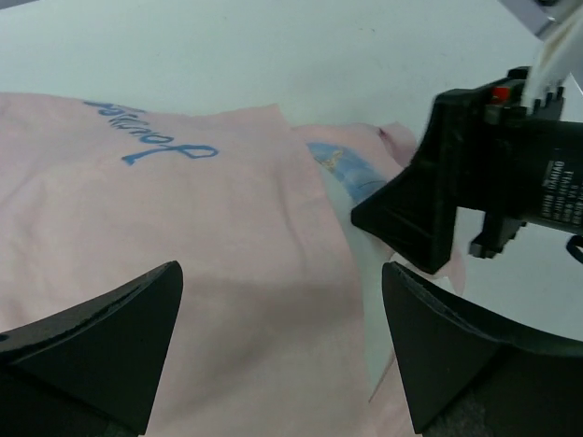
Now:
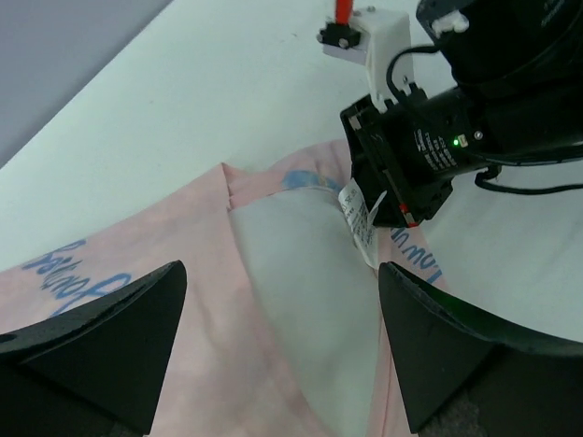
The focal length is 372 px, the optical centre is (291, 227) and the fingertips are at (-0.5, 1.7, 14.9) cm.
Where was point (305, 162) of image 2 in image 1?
[347, 139]
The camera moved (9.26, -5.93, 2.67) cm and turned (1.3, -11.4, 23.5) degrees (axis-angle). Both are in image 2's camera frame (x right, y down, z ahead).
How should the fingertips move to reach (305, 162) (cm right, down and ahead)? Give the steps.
Match in image 1: (347, 139)
Lens distortion: small
Corrected for the turn = (347, 139) rotated by (-1.3, 11.4, -23.5) degrees = (383, 113)
Parallax in x = 383 - 305 = 78 px
Pixels from centre = 383 - 291 = 92 px
Depth = (focal length * move right - pixels from centre * move ahead) / parallax = (372 * 9.26 - 92 * 2.67) / 78 = (3444.72 - 245.64) / 78 = 3199.08 / 78 = 41.0 cm
Right of the camera = (x - centre x) * depth / focal length = (305 - 291) * 41.0 / 372 = 1.5 cm
Down from the camera = (y - centre y) * depth / focal length = (162 - 227) * 41.0 / 372 = -7.2 cm
Offset = (right, down, depth) - fingertips = (1.5, -7.2, 41.0) - (-0.5, 1.7, 14.9) = (2.0, -8.9, 26.1) cm
Between the fingers? no
